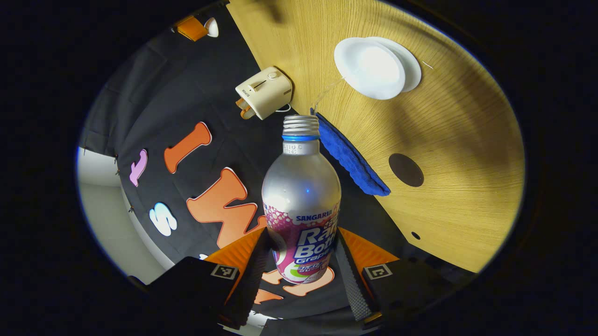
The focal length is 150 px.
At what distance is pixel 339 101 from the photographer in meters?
0.294

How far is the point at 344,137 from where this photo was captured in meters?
0.416

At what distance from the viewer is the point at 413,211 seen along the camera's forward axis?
325mm

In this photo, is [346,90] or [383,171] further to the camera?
[383,171]

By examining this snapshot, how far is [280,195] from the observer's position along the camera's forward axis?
87 millimetres

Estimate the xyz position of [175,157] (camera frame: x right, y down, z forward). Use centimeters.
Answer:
(-56.2, -6.6, 51.3)

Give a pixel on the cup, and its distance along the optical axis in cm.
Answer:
[371, 67], 10.5 cm

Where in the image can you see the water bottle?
(301, 205)

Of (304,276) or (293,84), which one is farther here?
(293,84)

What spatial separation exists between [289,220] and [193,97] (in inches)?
30.37

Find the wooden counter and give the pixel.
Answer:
[458,154]

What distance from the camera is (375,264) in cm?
6.5

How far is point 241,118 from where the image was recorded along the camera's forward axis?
0.582 metres

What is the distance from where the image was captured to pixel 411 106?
142 millimetres

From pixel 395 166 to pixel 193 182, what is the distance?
724 millimetres

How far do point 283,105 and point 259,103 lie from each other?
0.435ft

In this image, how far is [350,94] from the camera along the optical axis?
0.242m

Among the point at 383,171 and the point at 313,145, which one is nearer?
the point at 313,145

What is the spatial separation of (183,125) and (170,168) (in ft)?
0.778

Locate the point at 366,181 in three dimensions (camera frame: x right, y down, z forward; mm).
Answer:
(214, 41, 436)
